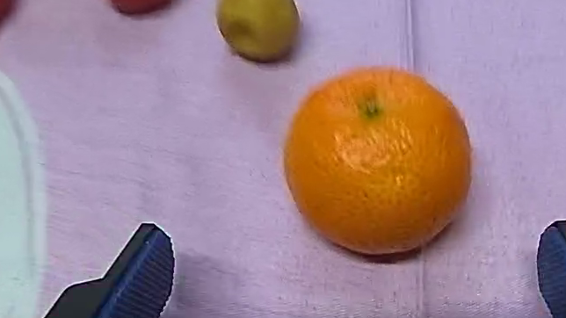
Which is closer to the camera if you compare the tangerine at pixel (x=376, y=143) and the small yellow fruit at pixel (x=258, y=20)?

the tangerine

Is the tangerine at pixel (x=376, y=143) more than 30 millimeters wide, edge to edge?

yes

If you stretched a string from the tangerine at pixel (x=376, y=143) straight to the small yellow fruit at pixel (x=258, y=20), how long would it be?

67 millimeters

